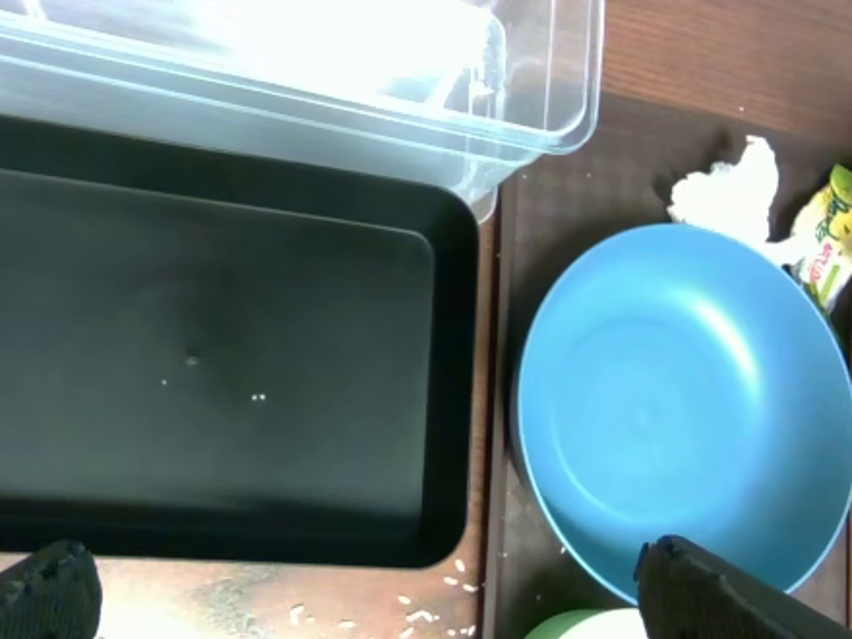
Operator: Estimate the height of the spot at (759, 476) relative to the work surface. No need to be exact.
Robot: It's 0.02 meters up.
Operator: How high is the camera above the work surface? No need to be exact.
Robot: The camera is at 0.32 meters.
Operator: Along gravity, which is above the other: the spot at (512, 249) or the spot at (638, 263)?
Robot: The spot at (638, 263) is higher.
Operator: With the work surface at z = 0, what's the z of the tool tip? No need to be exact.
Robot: The tips are 0.23 meters up.
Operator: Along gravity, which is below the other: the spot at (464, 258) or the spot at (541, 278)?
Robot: It's the spot at (541, 278).
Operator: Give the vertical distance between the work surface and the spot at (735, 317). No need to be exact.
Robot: It's 0.02 meters up.
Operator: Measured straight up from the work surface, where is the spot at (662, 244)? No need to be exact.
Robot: It's 0.04 meters up.
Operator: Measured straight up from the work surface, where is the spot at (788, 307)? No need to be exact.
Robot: It's 0.04 meters up.
